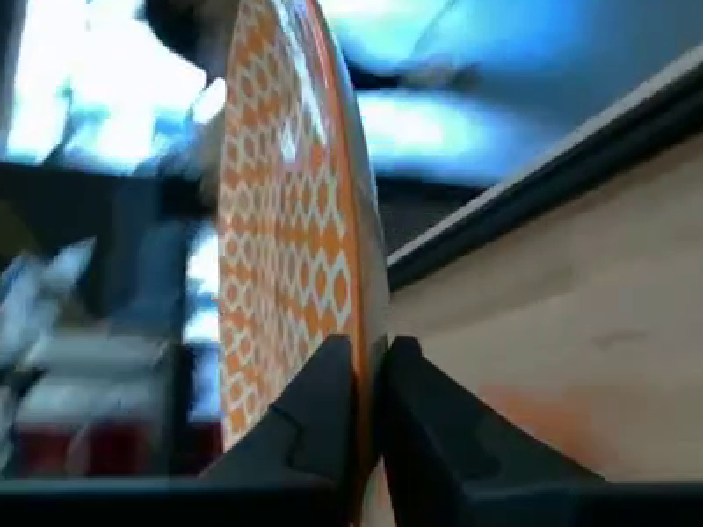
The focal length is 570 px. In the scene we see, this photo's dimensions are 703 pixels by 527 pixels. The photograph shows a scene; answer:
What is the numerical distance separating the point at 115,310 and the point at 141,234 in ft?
0.949

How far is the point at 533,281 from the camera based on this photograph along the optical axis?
43.1 centimetres

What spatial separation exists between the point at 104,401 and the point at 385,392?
6.331 feet

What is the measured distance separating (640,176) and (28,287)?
206.7 centimetres

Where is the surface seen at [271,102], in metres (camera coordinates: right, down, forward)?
(-0.026, -0.051, 0.178)

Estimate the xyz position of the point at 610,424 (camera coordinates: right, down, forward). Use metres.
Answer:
(0.150, 0.094, 0.342)

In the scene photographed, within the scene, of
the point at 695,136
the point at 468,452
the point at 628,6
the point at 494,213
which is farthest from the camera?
the point at 494,213

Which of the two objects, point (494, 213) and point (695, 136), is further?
point (494, 213)

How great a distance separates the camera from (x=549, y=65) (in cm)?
44.9

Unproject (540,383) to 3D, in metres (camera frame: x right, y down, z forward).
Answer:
(0.132, 0.085, 0.410)

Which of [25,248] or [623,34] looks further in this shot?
[25,248]

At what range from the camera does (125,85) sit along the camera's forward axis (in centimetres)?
210.6

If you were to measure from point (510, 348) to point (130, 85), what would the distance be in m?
2.064

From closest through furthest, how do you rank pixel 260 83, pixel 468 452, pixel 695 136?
pixel 468 452
pixel 260 83
pixel 695 136

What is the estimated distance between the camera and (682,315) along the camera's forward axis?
305 millimetres

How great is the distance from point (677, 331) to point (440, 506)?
29.3 centimetres

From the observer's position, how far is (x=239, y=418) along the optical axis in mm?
203

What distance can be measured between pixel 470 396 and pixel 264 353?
0.122 m

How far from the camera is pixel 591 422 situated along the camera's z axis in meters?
0.357

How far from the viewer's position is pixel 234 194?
0.206 metres

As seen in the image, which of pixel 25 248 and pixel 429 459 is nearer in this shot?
pixel 429 459

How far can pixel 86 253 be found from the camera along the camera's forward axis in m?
1.984

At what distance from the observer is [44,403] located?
1746mm
